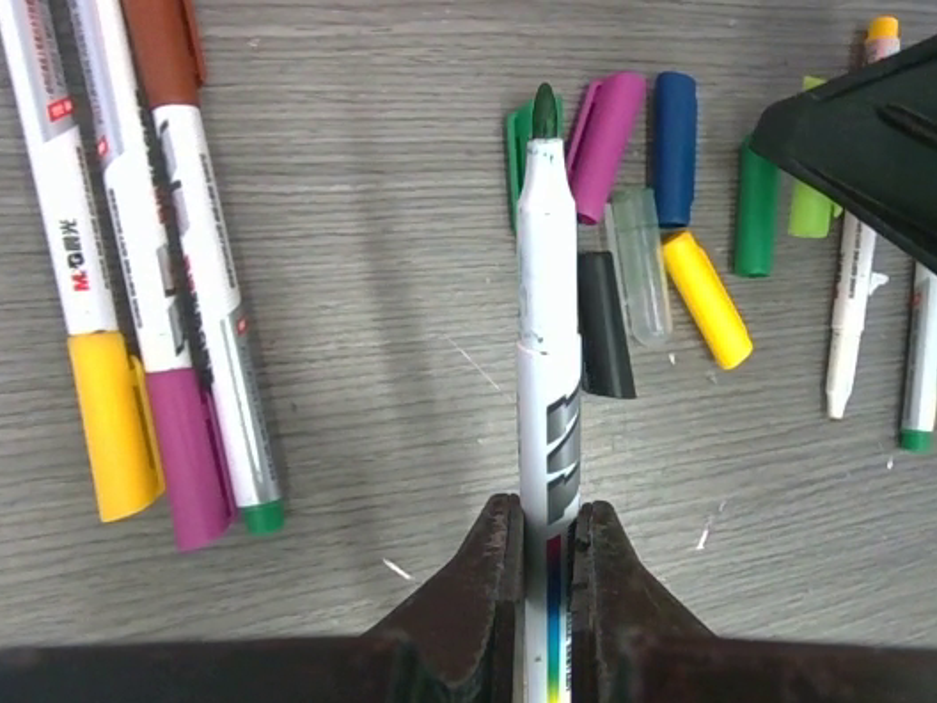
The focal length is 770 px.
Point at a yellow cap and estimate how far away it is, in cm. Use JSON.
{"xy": [707, 299], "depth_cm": 22.2}
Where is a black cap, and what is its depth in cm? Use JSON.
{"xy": [607, 322], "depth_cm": 21.1}
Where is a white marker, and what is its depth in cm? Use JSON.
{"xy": [551, 339], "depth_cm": 11.6}
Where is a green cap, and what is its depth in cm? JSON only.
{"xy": [756, 208], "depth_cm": 22.8}
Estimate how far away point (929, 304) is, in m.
0.26
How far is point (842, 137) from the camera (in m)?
0.19
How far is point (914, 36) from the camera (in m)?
0.26
